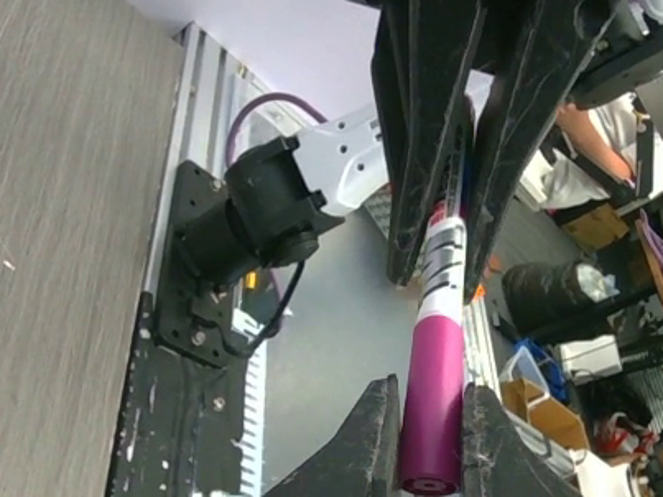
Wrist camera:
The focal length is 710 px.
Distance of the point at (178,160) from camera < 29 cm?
no
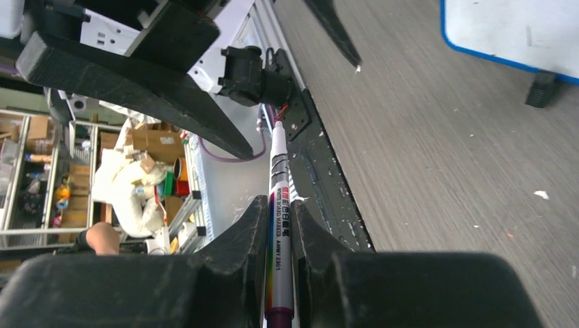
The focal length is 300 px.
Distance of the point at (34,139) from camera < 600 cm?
yes
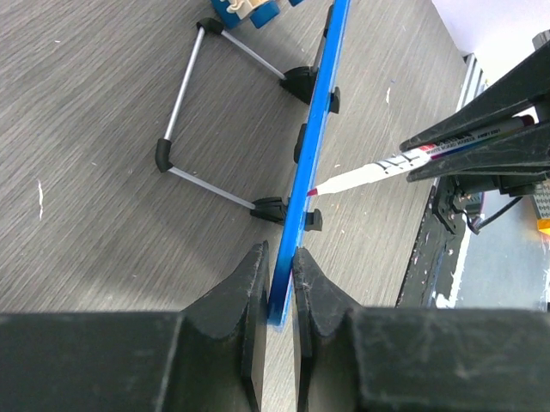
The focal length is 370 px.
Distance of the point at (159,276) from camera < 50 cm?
yes
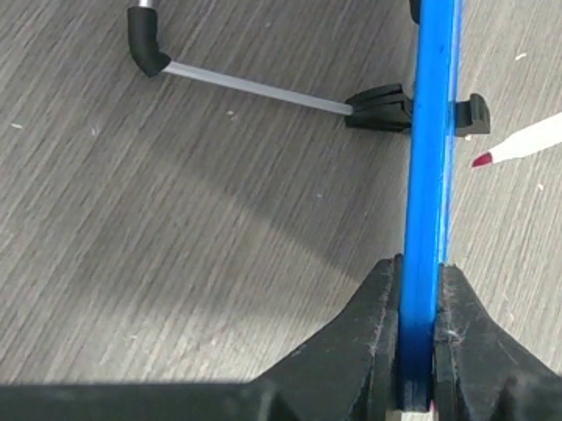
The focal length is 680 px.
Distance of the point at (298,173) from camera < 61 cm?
yes
